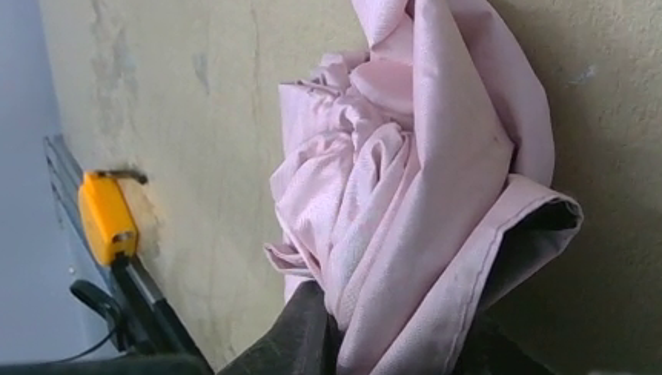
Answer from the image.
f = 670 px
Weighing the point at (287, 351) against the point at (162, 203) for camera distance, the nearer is the point at (287, 351).
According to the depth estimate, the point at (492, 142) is 10 cm from the camera.
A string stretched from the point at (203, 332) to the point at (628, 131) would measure 31 cm.
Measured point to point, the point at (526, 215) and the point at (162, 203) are 31 cm apart.
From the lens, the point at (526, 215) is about 10 cm away.
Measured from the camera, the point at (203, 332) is 38 cm away.
